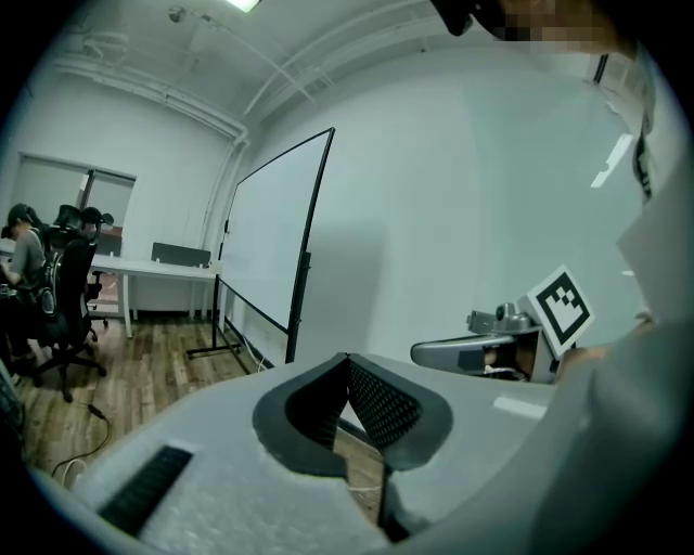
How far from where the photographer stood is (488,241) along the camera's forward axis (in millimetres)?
618

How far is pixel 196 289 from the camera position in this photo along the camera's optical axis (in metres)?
1.84

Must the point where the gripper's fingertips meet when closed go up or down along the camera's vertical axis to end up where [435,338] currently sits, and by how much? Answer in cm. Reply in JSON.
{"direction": "down", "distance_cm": 24.8}

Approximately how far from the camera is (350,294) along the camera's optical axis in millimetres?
979

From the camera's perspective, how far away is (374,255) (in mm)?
919

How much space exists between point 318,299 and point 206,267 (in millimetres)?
1889

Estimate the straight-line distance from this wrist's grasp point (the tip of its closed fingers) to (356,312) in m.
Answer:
0.85

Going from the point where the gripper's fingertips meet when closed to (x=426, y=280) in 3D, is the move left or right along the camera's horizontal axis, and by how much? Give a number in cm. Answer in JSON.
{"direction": "right", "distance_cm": 37.7}

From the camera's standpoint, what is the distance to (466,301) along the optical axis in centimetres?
65.0

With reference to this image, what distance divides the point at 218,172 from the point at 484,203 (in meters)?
3.11

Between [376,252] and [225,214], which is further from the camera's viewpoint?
[225,214]

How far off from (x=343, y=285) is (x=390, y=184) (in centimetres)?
69.1

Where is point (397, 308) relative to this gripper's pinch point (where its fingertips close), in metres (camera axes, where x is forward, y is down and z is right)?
(0.709, 0.115, 0.247)

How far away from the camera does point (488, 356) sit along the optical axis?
0.12m

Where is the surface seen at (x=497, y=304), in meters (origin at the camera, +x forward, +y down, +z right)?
(0.578, 0.126, 0.667)

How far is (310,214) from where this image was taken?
579mm

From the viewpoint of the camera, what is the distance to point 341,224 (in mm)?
1073

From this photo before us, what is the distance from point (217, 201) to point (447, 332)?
302.8 centimetres

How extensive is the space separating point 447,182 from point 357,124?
1.03 metres

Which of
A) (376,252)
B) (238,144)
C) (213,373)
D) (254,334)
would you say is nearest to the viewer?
(376,252)

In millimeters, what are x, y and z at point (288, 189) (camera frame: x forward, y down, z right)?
(693, -410, -278)

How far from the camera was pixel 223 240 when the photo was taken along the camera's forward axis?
1243 millimetres

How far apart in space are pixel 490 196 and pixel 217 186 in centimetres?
303.1

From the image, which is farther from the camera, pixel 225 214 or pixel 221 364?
pixel 225 214

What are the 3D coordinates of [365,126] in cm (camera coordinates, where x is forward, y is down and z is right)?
(107.2, -124.5, 14.8)

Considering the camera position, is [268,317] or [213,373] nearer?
[268,317]

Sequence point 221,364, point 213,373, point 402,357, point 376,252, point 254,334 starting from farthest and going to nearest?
point 254,334
point 221,364
point 213,373
point 376,252
point 402,357
